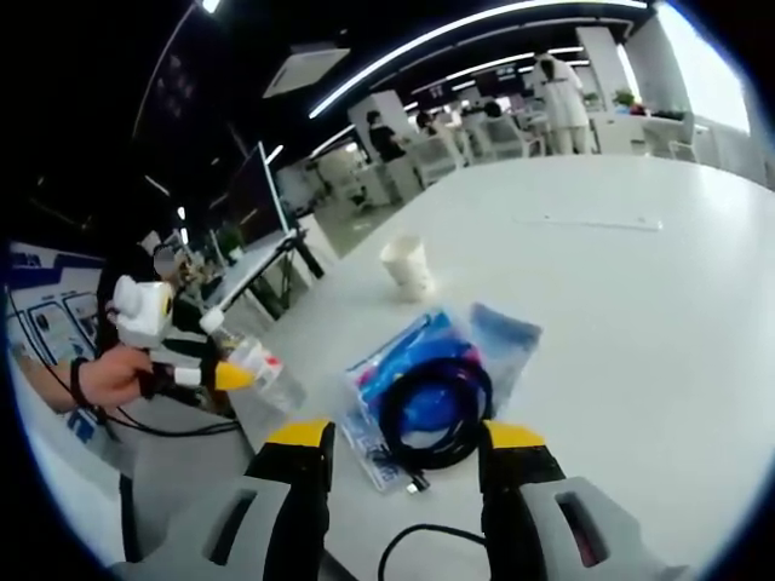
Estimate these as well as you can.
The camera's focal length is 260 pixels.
**Give me the width of the paper cup at [420, 285], please.
A: 112 mm
B: 54 mm**
B

**Roughly how long would you say the paper cup at [420, 285] is?
A: 439 mm
B: 103 mm
C: 50 mm
D: 212 mm**
B

**How far from the camera would you say the paper cup at [420, 285] is?
A: 736 mm
B: 1033 mm
C: 374 mm
D: 525 mm**
C

